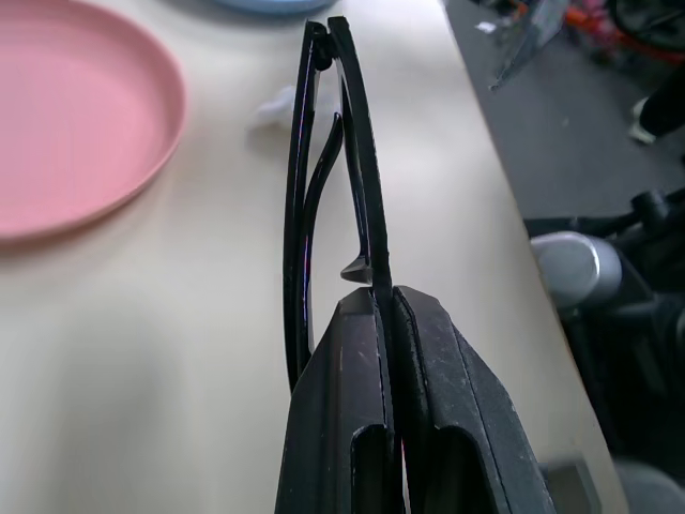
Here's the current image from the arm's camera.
<question>How far is the spot at pixel (147, 102) from me, looking through this camera? In inches, please.</question>
<answer>10.7 in</answer>
<question>Compare the depth of the spot at pixel (641, 322) and the spot at pixel (366, 375). Which is farther?</question>
<answer>the spot at pixel (641, 322)</answer>
<question>What depth would a depth sensor at the camera report for the spot at pixel (145, 150)? In inches, please.</question>
<answer>10.1 in</answer>
